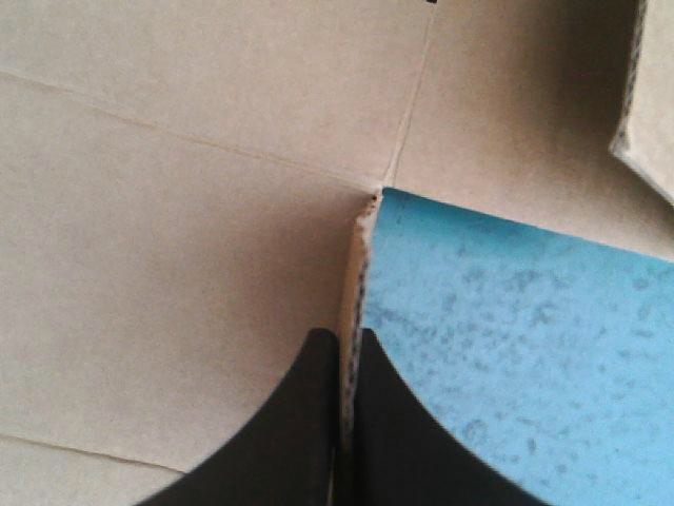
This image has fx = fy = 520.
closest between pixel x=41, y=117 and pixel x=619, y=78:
pixel x=41, y=117
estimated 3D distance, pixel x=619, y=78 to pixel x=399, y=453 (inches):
7
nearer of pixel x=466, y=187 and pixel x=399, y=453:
pixel x=399, y=453
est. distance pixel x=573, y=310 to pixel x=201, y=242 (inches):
6
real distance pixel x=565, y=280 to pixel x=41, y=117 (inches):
8
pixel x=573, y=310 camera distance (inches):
8
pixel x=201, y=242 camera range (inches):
7
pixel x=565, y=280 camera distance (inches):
8
